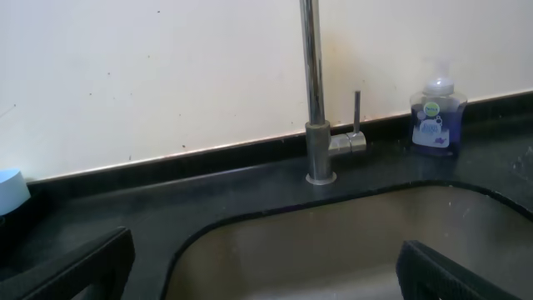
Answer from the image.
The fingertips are 174 millimeters off the countertop.
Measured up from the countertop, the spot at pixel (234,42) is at 225 millimeters.
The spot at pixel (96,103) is 167 millimeters above the countertop.
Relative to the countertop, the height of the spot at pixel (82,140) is 106 millimeters.
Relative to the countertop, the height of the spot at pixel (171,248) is 0 millimeters.
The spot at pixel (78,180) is 36 millimeters above the countertop.
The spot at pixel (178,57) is 218 millimeters above the countertop.
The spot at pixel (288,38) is 218 millimeters above the countertop.
